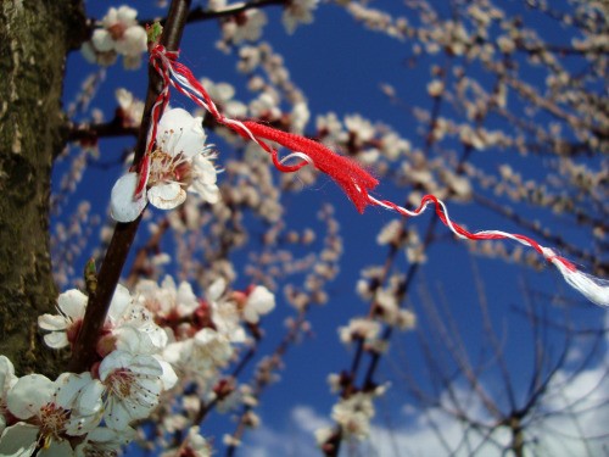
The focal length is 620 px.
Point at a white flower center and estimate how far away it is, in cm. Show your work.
Location: (130, 388)
Edge pixels: (109, 375), (154, 401)
Size in the image = √((154 - 109)² + (401 - 375)²) = 52 px
Real size ≈ 1.3 cm
Depth = focal length × real size / size in the image = 620 × 1.3 / 52 = 15.5 cm
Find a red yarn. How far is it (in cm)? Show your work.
Location: (320, 162)
Edge pixels: (246, 121), (372, 189)
Size in the image = √((372 - 246)² + (189 - 121)²) = 143 px
Real size ≈ 3.2 cm
Depth = focal length × real size / size in the image = 620 × 3.2 / 143 = 13.9 cm
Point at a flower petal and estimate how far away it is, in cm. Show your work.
Location: (180, 133)
Edge pixels: (161, 120), (202, 149)
Size in the image = √((202 - 161)² + (149 - 120)²) = 50 px
Real size ≈ 1.2 cm
Depth = focal length × real size / size in the image = 620 × 1.2 / 50 = 14.9 cm
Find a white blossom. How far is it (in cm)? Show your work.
Location: (168, 170)
Edge pixels: (119, 221), (204, 132)
Size in the image = √((204 - 119)² + (221 - 132)²) = 123 px
Real size ≈ 2.9 cm
Depth = focal length × real size / size in the image = 620 × 2.9 / 123 = 14.6 cm
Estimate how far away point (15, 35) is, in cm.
18.5
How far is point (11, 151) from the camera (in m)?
0.172
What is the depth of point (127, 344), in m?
0.147
